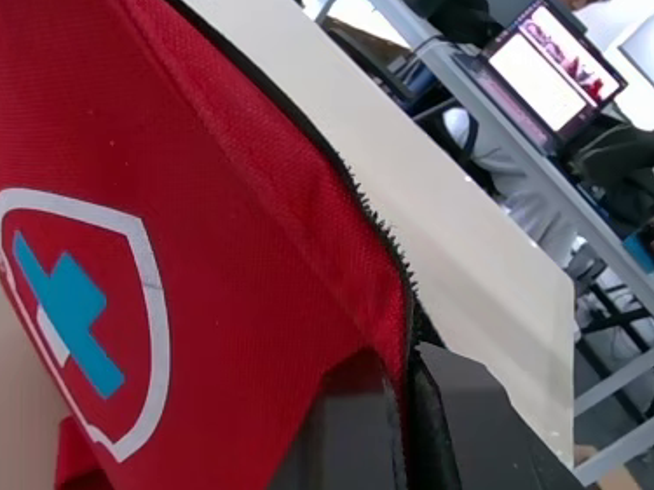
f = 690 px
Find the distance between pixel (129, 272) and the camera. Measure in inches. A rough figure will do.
5 in
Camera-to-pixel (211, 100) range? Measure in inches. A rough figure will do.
4 in
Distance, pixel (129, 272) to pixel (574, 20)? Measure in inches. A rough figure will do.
58 in
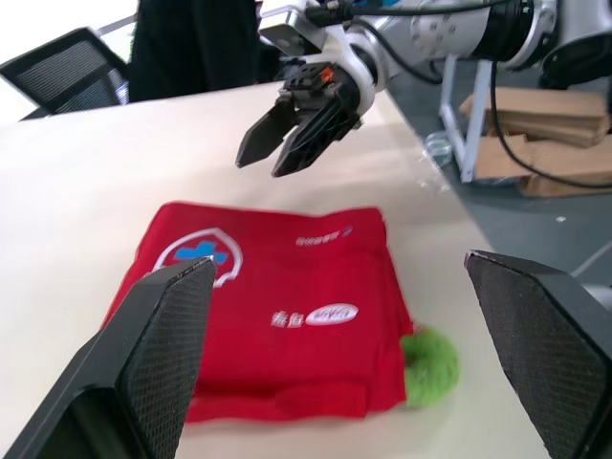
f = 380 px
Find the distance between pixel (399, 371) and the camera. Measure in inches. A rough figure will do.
8 in
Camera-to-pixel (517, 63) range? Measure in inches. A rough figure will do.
13 in
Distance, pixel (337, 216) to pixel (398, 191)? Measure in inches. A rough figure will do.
4 in
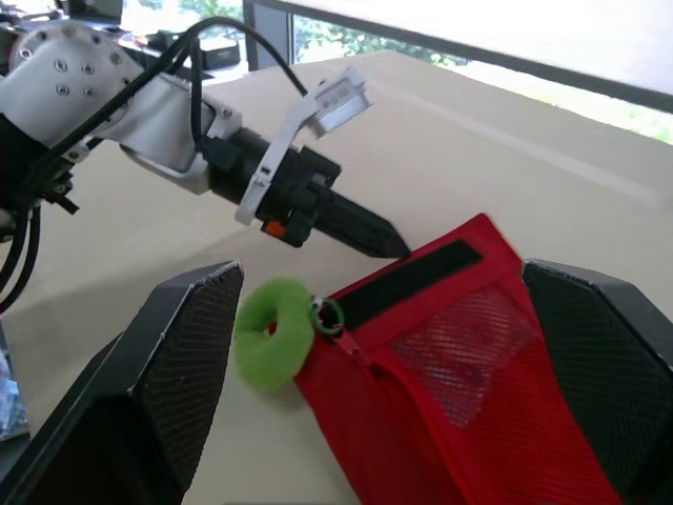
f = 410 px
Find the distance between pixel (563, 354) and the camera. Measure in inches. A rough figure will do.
3 in
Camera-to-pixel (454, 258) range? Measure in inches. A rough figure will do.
12 in
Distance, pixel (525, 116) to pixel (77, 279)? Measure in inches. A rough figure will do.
24 in
